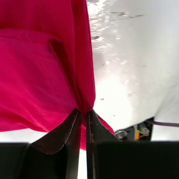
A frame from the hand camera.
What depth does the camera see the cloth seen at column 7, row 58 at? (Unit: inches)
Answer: 6.9 inches
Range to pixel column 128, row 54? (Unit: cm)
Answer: 22.8 centimeters
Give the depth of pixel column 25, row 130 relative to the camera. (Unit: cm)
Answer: 27.2 centimeters
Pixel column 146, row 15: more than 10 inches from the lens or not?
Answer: no
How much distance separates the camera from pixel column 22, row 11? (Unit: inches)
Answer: 6.1 inches
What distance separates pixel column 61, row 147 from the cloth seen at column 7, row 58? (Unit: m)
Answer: 0.137 meters
